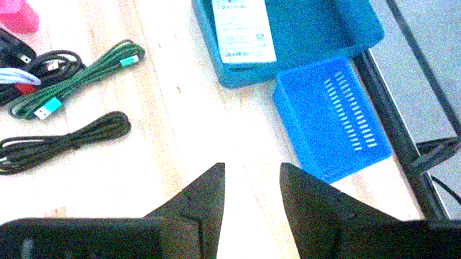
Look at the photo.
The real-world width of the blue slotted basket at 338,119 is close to 11.9 centimetres.
